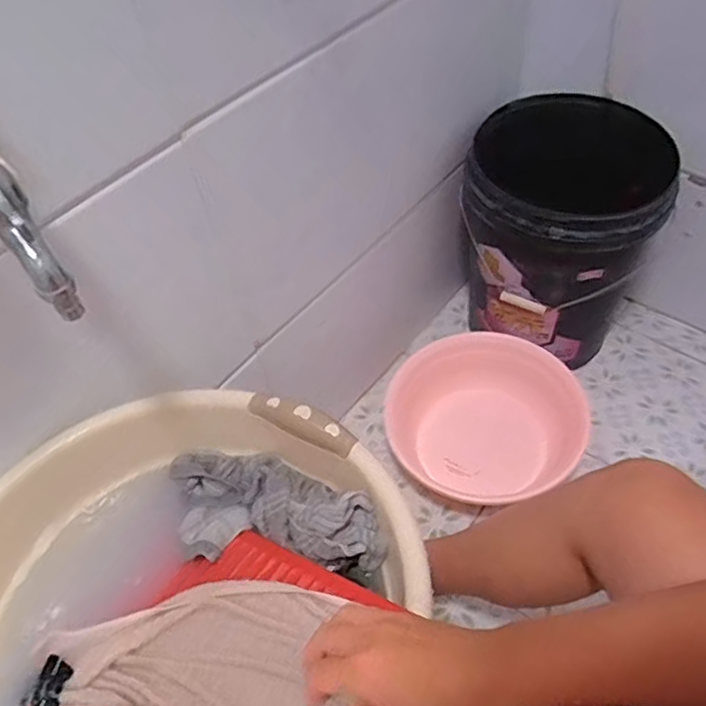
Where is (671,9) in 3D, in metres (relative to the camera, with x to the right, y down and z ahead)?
(0.489, -0.520, 0.965)

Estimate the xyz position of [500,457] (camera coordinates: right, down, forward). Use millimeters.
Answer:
(252, 179, 1017)

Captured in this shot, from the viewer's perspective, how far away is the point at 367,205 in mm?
1245

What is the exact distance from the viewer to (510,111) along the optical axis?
3.345 ft

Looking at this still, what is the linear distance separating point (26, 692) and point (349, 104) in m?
1.003

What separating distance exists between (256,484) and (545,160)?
0.727 m

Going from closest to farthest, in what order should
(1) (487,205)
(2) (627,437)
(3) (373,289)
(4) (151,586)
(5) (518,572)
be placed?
1. (4) (151,586)
2. (5) (518,572)
3. (1) (487,205)
4. (2) (627,437)
5. (3) (373,289)

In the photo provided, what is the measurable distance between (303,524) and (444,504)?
1.502 ft

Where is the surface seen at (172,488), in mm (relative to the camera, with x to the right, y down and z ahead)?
(-184, 142, 643)

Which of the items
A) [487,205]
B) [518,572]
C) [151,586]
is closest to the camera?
[151,586]

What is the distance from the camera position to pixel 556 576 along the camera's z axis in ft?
2.012

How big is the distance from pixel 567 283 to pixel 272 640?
0.704 m

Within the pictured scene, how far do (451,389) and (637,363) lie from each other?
1.235 ft

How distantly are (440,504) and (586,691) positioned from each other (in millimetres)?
668

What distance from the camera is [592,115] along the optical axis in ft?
3.259

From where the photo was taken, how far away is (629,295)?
4.110ft

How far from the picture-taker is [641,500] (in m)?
0.535

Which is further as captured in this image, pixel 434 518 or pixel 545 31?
pixel 545 31

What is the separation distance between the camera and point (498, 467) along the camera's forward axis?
1014 millimetres

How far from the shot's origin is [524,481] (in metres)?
0.990

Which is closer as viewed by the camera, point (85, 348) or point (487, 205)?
point (85, 348)

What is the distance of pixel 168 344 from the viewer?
1082 millimetres

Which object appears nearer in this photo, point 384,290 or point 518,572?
point 518,572
